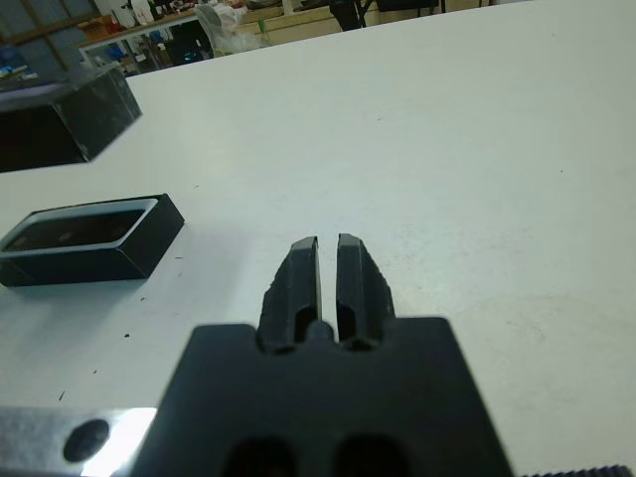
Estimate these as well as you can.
1. Could you estimate how much farther point <439, 163> is from the camera than point <585, 430>?
Just about 10.6 centimeters.
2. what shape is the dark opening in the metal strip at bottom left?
It's round.
3. Give me the depth of point <10, 220>.
Depth: 24.9 centimeters.
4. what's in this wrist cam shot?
A closed black two-finger gripper is over a white tabletop with black box-like objects on the left and a cluttered work area behind.
5. I'm checking: the box near <89, 241> further than 8.8 centimeters from the camera?
Yes
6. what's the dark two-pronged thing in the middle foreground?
gripper fingers
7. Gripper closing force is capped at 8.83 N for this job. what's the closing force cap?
The closing force is capped at 8.83 N.
